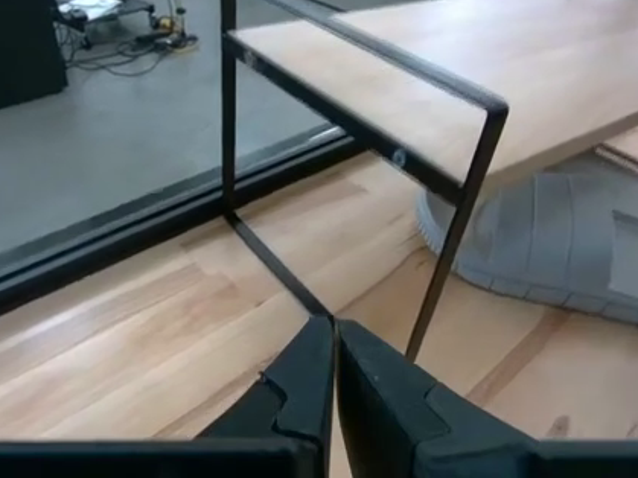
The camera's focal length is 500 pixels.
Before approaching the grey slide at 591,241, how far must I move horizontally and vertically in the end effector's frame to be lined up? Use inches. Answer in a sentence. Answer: It's 7.7 in to the right and 2.0 in down in the gripper's frame.
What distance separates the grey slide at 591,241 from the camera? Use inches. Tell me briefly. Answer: Close to 13.1 in.
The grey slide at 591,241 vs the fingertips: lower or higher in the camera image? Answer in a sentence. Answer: The grey slide at 591,241 is higher in the camera image.
